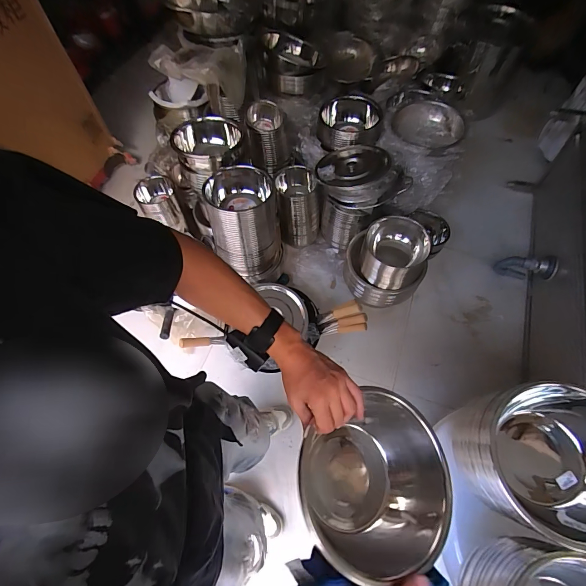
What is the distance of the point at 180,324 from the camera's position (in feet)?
4.55

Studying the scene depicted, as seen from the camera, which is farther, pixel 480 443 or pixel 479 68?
pixel 479 68

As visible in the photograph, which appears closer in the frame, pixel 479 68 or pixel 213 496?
pixel 213 496

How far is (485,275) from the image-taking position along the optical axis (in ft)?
5.47

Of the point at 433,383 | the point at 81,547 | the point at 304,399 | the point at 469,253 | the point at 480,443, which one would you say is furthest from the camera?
the point at 469,253

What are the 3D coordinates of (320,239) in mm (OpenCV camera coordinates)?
(138, -270, 1707)

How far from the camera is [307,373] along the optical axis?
0.47 meters

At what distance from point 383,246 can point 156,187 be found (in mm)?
1027

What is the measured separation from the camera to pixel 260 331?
46.8cm

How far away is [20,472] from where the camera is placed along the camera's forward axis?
210 mm

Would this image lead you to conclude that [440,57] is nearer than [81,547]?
No

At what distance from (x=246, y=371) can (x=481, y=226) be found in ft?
4.62

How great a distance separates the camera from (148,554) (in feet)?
1.07

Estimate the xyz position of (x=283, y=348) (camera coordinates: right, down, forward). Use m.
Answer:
(-0.014, 0.077, 0.475)

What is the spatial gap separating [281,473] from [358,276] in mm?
837

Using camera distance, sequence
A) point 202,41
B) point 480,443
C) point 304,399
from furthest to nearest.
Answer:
1. point 202,41
2. point 480,443
3. point 304,399

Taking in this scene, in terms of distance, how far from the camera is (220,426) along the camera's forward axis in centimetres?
61.4

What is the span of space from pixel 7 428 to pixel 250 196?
4.073 ft

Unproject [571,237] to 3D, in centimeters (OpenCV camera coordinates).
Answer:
(123.8, -24.5, 151.4)

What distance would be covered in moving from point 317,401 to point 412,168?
1.27 m

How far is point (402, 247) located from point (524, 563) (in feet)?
3.50

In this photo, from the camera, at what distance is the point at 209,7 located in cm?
151.6

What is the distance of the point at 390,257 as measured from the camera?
1442 mm
